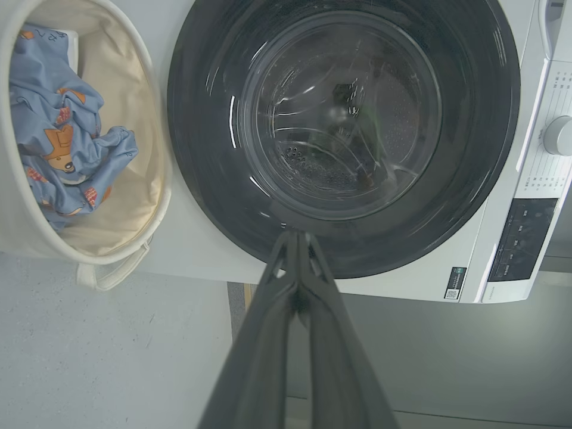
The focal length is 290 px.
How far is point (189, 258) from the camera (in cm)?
56.7
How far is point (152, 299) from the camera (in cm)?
83.8
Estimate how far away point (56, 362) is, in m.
0.533
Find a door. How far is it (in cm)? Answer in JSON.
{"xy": [342, 131], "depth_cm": 48.7}
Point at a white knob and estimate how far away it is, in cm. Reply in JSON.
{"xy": [565, 135], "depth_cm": 41.2}
